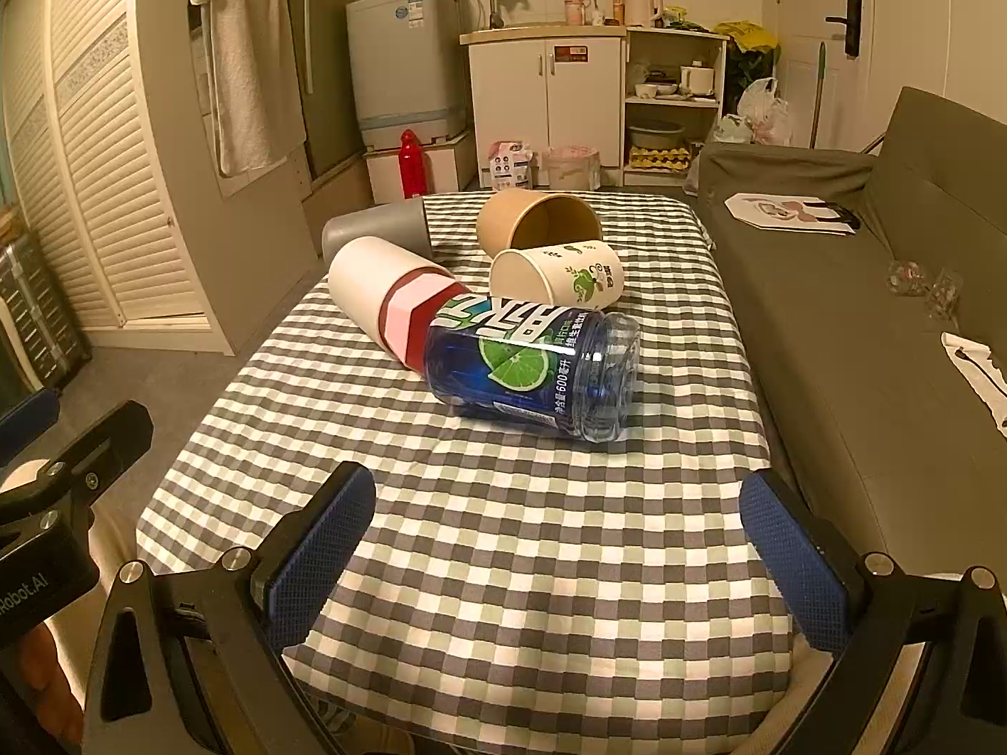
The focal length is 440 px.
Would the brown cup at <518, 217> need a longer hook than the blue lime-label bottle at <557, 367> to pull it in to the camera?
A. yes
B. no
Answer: A
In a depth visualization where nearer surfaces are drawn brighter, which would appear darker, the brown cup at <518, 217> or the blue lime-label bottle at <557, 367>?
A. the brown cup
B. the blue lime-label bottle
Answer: A
